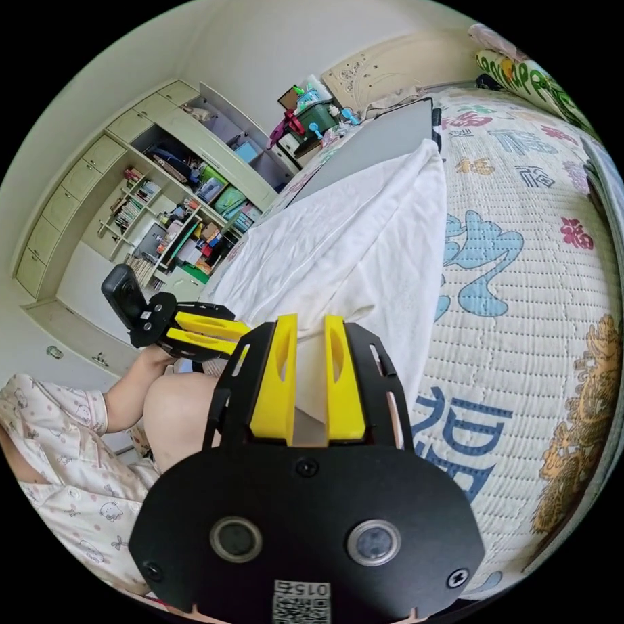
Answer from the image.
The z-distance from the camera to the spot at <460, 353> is 0.175 meters.
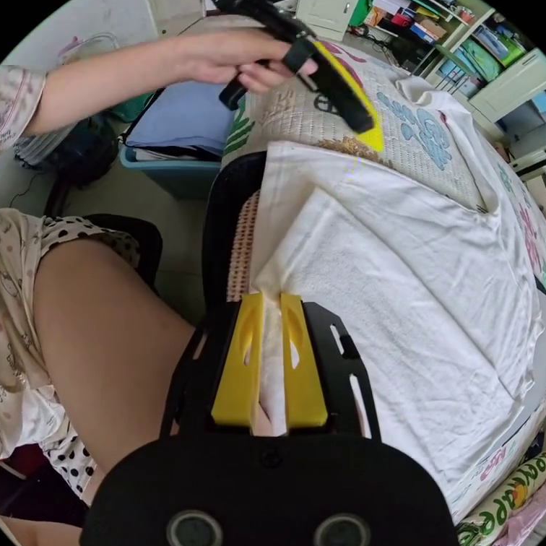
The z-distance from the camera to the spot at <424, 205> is 0.273 meters.
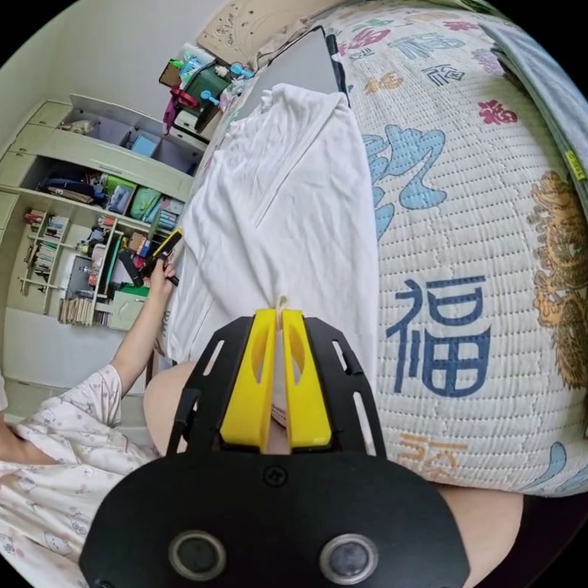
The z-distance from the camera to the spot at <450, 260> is 0.210 meters.
